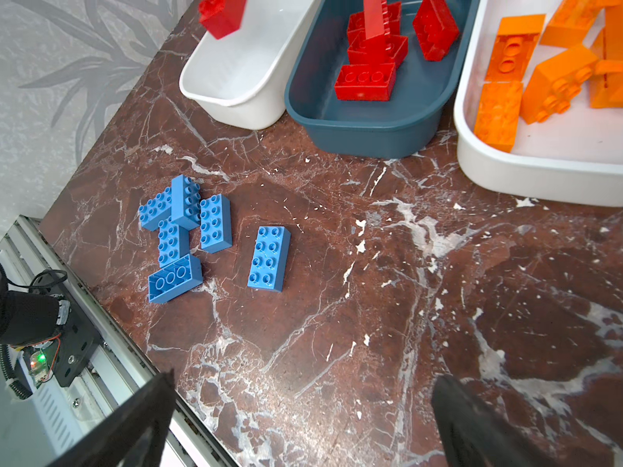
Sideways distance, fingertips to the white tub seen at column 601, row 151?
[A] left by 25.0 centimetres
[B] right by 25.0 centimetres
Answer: B
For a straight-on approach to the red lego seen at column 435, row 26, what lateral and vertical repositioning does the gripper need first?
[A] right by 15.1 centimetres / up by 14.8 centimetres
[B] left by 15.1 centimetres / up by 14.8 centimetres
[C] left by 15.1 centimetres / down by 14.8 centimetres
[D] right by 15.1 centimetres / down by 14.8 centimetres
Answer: A
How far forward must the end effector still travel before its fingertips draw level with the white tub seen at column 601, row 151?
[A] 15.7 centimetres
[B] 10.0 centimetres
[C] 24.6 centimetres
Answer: A
